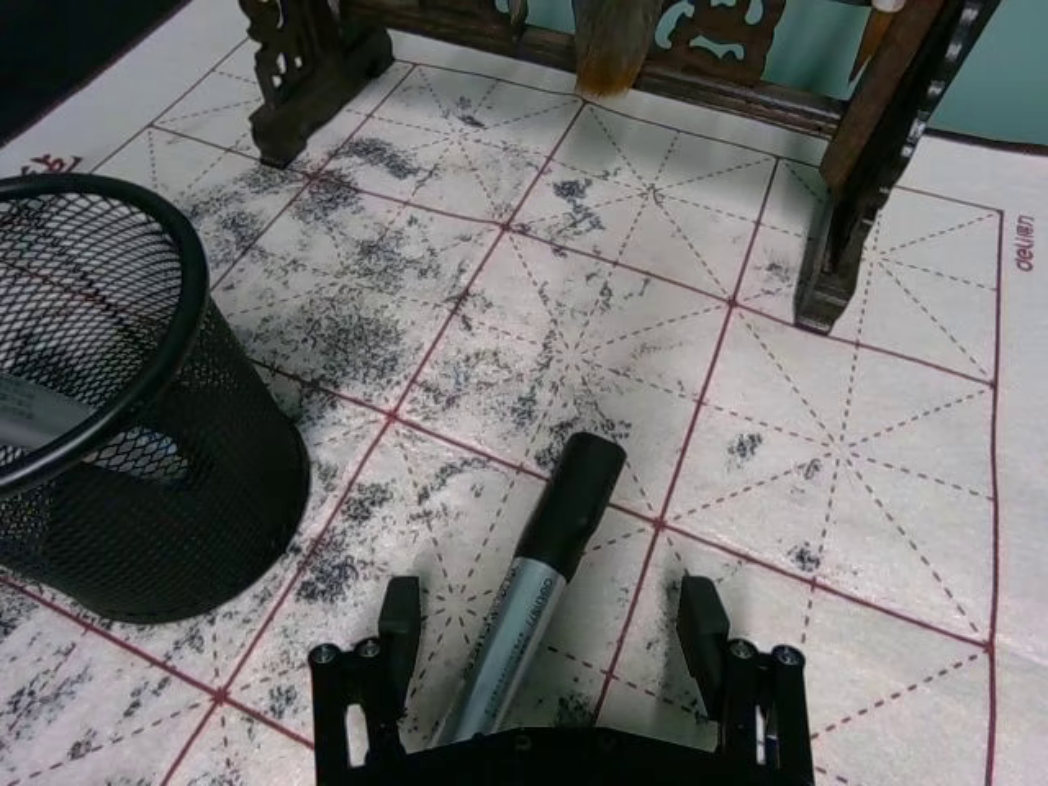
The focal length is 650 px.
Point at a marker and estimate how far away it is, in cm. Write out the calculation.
Position in the image: (529, 590)
Edge pixels: (506, 585), (556, 609)
Size in the image = √((556 - 506)² + (609 - 585)²) = 55 px
Actual size ≈ 1.6 cm
Distance = focal length × actual size / size in the image = 650 × 1.6 / 55 = 18.9 cm
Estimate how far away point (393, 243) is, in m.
0.27
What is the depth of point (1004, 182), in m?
0.29
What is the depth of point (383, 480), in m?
0.21
